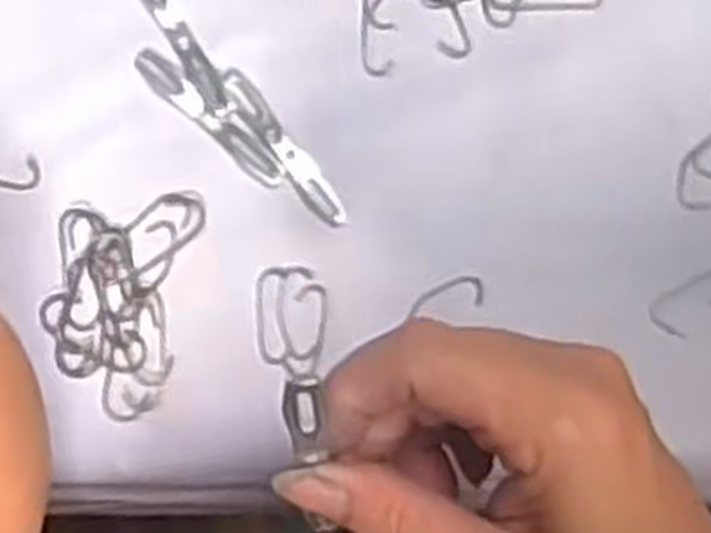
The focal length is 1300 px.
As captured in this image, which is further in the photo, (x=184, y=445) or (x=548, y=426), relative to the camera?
(x=184, y=445)

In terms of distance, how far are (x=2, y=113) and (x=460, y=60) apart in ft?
0.555

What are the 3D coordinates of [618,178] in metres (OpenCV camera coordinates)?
(0.096, -0.032, 0.471)

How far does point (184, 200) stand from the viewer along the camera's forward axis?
1.544 ft

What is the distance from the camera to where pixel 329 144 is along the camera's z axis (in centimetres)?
47.4

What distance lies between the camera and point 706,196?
471 millimetres

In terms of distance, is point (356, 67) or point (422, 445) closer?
point (422, 445)

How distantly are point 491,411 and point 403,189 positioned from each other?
0.193m

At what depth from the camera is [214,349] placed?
463 mm

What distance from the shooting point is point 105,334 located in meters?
0.464

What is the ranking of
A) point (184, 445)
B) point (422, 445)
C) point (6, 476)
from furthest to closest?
point (184, 445) → point (6, 476) → point (422, 445)

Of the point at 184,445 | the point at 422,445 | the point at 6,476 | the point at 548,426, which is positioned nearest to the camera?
the point at 548,426

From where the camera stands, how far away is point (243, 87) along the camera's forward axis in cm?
47.7

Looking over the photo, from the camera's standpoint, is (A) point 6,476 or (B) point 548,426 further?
(A) point 6,476

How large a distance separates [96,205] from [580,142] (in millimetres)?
178

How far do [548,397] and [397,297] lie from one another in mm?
182

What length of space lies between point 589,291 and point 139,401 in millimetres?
166

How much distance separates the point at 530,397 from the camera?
285mm

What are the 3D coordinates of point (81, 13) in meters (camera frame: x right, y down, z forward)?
(-0.101, -0.094, 0.480)

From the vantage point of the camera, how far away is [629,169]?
47.2cm

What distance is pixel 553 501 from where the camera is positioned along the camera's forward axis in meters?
0.288

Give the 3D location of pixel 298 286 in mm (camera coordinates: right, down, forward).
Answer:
(-20, 7, 466)

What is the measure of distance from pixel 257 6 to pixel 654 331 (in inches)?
7.43
